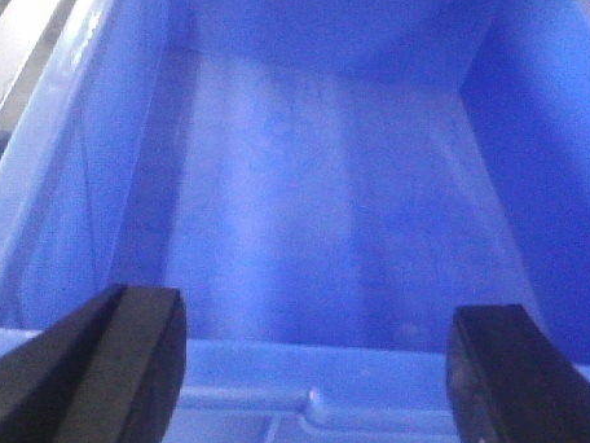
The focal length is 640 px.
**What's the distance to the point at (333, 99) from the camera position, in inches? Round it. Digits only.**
25

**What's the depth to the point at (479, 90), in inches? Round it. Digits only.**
24

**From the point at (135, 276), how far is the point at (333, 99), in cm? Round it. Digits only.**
29

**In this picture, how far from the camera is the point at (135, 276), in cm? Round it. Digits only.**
43

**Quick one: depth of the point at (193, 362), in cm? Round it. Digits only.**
21

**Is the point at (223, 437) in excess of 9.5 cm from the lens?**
yep

